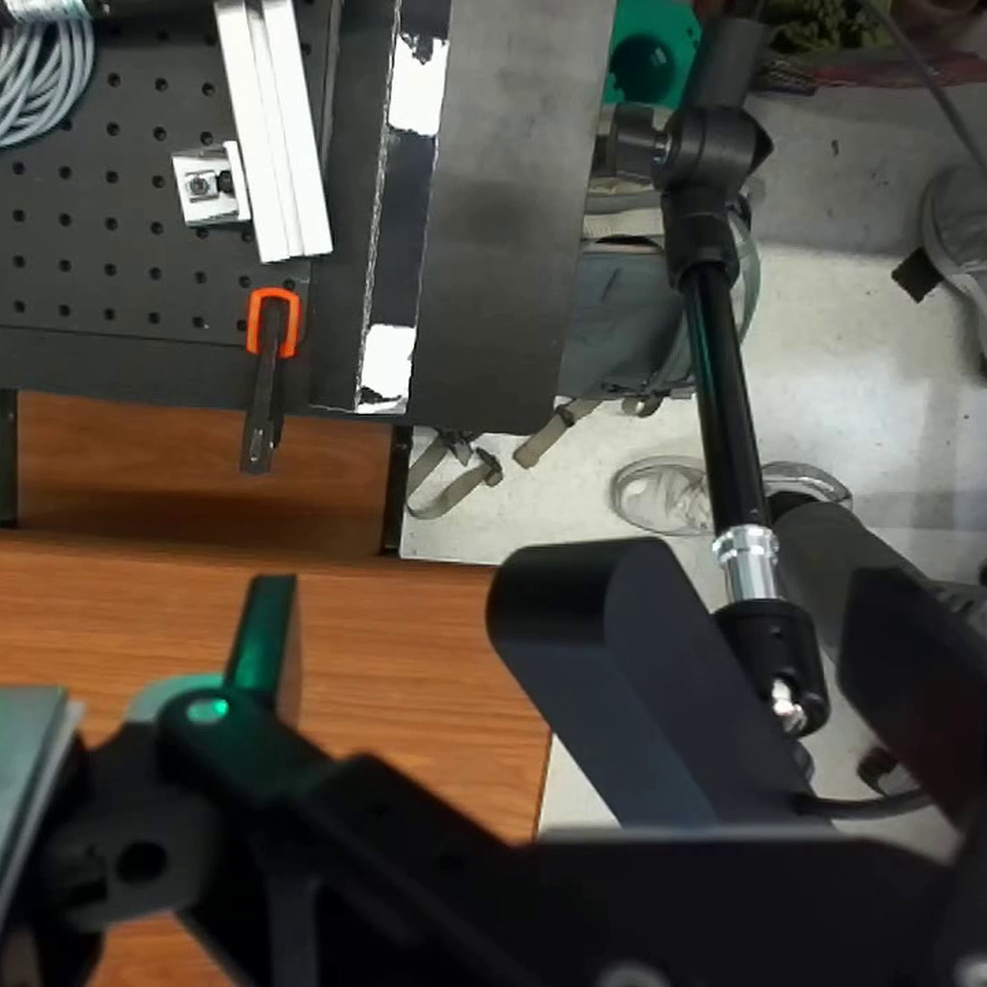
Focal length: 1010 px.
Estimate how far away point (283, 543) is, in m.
1.308
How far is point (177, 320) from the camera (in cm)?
58.3
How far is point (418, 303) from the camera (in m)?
0.598
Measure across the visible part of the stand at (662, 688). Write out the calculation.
Physical size ≈ 4.2 cm
Opposite edges: (569, 751), (727, 646)
Apparent size = √((727 - 569)² + (751 - 646)²) = 190 px
